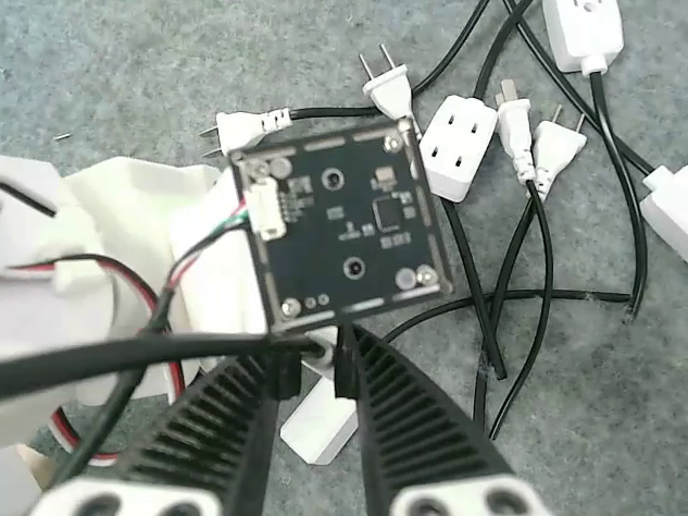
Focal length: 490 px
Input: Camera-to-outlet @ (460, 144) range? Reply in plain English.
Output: Along the camera's viewing axis, the outlet @ (460, 144) is 239 mm out.
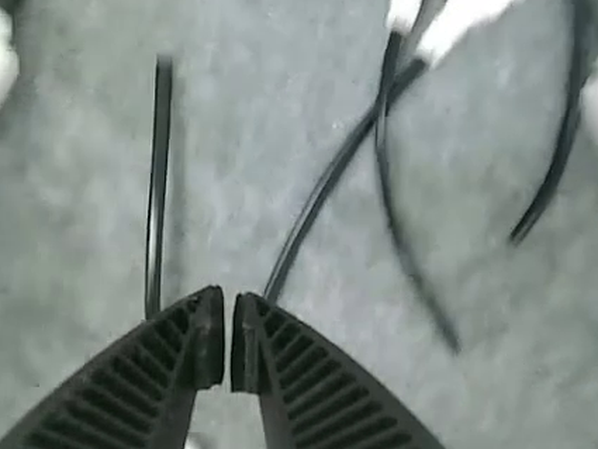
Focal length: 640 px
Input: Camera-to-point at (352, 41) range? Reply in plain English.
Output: Along the camera's viewing axis, the point at (352, 41) is 220 mm out.
